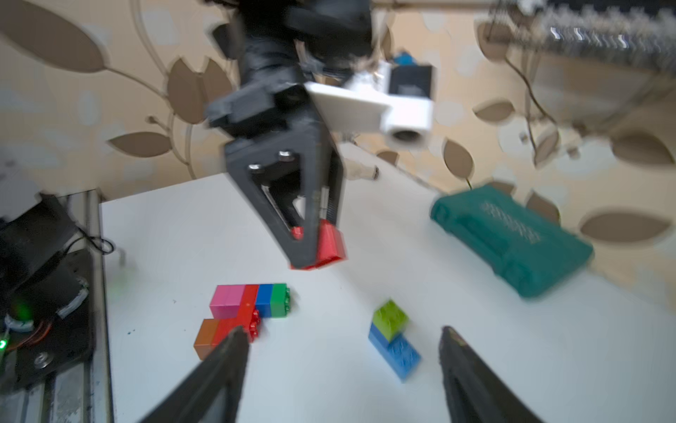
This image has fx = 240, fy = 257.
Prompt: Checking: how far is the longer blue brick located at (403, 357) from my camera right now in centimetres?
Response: I'd estimate 29 cm.

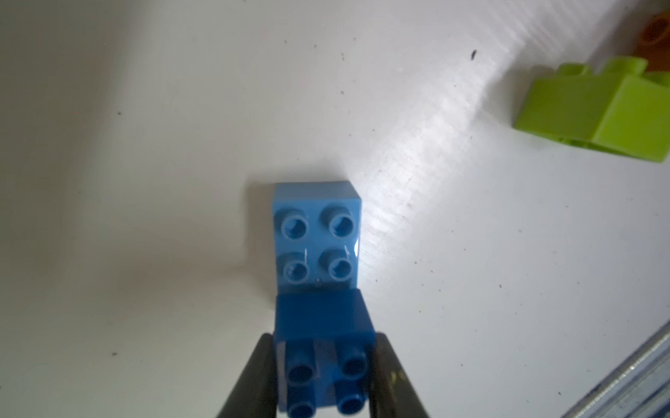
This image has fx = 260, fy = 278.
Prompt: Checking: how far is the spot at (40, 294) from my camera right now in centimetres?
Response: I'd estimate 11 cm.

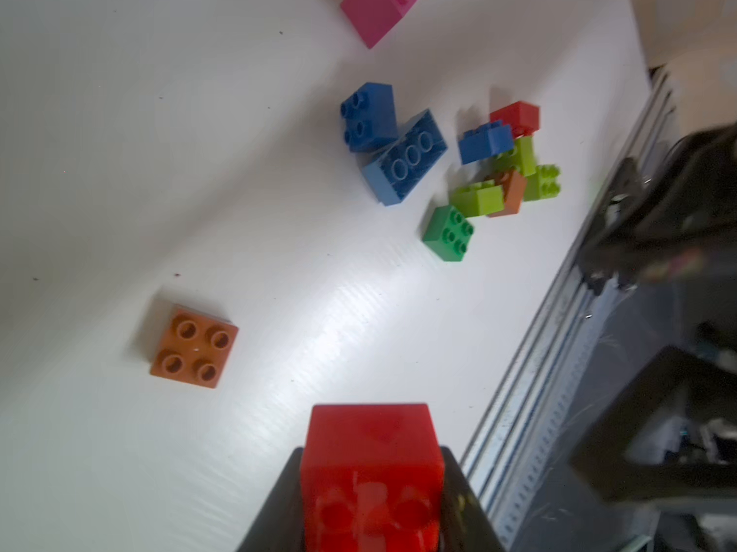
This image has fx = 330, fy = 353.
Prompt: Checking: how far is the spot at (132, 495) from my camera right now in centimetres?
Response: I'd estimate 17 cm.

